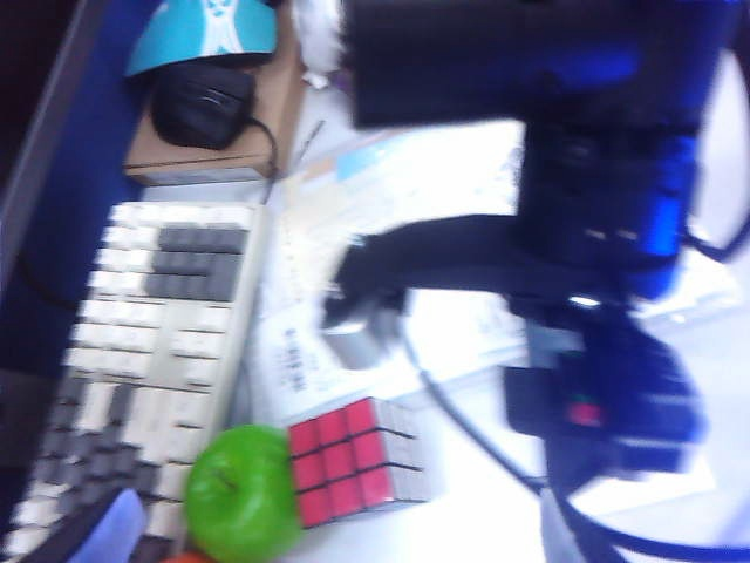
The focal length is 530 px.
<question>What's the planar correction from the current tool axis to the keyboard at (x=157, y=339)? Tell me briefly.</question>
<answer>Go 16.4 cm left and 15.3 cm down.</answer>
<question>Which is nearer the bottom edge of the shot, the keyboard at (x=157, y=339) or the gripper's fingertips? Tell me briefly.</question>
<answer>The gripper's fingertips are nearer the bottom of the shot than the keyboard at (x=157, y=339).</answer>
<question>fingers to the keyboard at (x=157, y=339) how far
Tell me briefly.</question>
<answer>Estimated at 34.7 cm.</answer>
